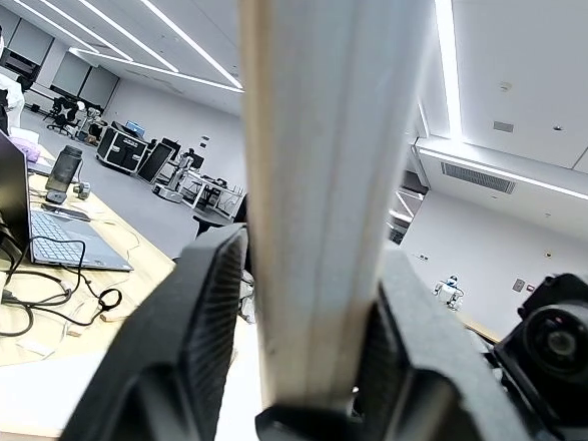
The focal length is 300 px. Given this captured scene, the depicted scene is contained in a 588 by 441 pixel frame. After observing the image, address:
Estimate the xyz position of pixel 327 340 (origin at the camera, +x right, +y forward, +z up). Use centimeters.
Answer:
(0.7, 6.8, -2.7)

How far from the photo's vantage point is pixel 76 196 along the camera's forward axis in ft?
4.184

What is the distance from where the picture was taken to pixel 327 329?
0.067m

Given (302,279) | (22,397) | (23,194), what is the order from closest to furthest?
(302,279) < (22,397) < (23,194)

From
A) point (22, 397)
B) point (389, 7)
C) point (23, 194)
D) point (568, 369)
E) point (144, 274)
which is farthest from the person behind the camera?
point (144, 274)

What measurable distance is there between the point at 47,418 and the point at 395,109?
19.73 inches

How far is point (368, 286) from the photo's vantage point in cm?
6.3

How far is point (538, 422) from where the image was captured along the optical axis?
15.5 centimetres

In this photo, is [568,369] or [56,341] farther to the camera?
[56,341]

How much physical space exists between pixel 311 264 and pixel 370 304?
0.054 ft

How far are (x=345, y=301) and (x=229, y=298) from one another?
29mm

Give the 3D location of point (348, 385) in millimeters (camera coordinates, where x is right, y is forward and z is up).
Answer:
(13, 75, -41)

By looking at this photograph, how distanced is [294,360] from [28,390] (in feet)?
1.588

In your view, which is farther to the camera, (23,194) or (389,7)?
(23,194)

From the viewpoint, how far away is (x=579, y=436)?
0.146m

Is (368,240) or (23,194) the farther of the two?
(23,194)

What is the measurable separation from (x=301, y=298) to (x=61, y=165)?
143.5 cm

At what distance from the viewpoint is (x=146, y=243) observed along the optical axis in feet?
3.698

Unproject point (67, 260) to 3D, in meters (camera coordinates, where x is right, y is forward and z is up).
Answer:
(-0.536, 0.717, -0.094)

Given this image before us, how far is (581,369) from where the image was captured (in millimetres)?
139

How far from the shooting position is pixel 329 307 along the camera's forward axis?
64 millimetres

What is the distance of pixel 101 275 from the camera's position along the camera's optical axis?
750 mm

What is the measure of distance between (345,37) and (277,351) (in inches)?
2.55
